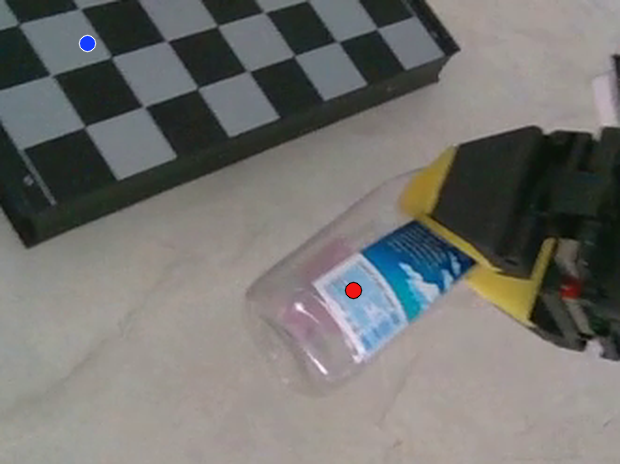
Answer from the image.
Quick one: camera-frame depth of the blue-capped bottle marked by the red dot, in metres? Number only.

0.31

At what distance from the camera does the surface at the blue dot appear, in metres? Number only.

0.50

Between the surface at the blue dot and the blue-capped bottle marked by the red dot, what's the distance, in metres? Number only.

0.28

